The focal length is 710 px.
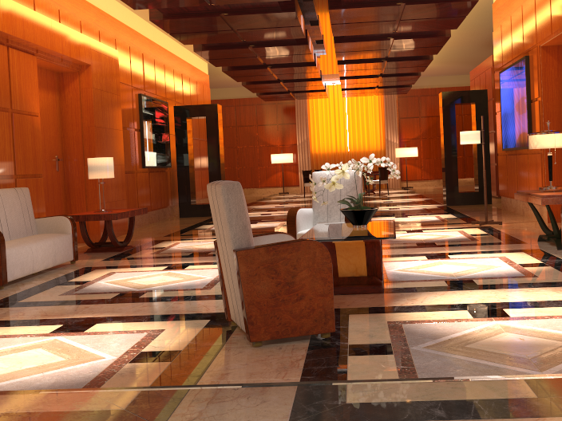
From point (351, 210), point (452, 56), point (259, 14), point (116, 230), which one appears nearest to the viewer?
point (351, 210)

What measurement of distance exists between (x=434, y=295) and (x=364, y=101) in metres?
22.0

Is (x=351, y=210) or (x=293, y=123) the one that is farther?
(x=293, y=123)

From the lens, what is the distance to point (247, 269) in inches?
159

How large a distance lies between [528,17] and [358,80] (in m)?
8.70

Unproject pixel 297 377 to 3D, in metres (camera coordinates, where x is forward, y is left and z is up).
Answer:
(3.49, -0.08, -0.82)

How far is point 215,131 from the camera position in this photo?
51.5 ft

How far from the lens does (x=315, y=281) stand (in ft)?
13.6

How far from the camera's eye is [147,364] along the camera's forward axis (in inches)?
153

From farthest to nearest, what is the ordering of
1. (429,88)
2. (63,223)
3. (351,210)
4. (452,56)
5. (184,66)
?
(429,88)
(452,56)
(184,66)
(63,223)
(351,210)

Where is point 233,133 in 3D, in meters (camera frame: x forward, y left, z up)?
(27.34, 1.83, 2.98)

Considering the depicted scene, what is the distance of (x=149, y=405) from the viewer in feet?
2.94

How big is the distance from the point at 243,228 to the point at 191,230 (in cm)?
850

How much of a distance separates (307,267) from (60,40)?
7057 mm

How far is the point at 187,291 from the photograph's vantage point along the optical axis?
616cm

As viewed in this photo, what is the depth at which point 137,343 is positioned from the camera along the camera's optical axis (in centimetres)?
439

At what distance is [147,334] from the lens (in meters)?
4.61

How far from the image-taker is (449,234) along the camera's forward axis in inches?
379

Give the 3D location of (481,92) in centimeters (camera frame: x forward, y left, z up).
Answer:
(1506, -435, 255)

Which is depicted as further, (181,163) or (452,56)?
(452,56)

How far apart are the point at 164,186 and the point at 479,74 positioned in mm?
9018

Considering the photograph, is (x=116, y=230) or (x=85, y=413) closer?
(x=85, y=413)

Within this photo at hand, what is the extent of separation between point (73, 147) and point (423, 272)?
660 centimetres
